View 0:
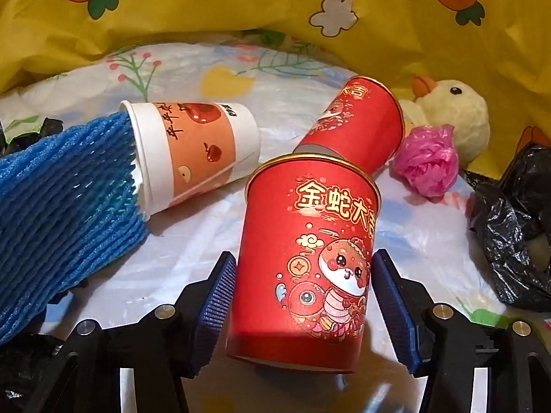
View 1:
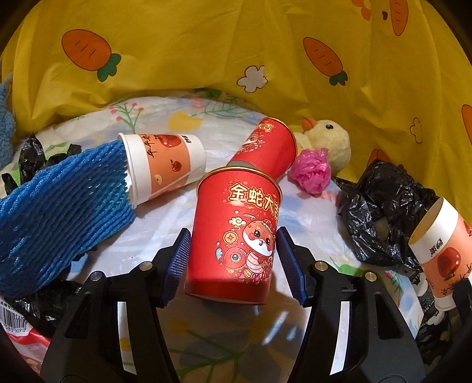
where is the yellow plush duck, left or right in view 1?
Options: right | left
right
